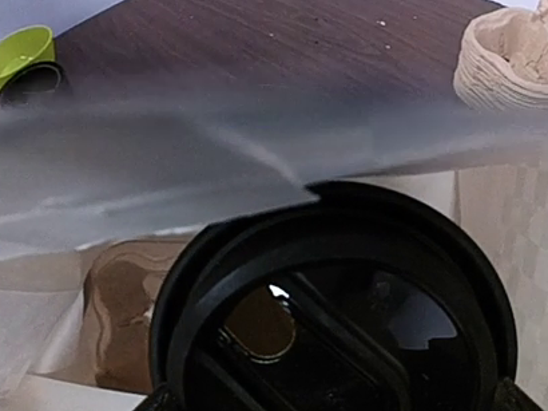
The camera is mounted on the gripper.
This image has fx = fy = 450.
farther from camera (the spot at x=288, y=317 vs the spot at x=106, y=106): the spot at x=106, y=106
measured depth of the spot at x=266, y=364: 9.3 cm
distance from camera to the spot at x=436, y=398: 8.7 cm
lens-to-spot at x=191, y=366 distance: 9.1 cm
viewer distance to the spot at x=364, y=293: 9.0 cm
